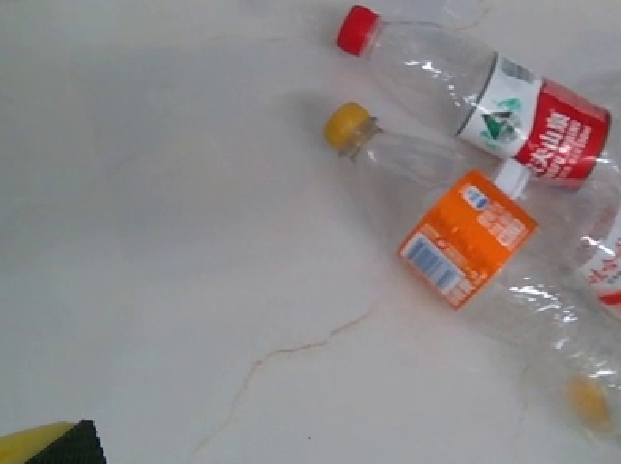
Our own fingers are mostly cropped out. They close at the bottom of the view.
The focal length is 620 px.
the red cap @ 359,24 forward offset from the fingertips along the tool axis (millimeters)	357
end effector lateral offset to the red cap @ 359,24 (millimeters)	left: 27
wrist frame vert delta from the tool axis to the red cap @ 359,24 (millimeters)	up: 12
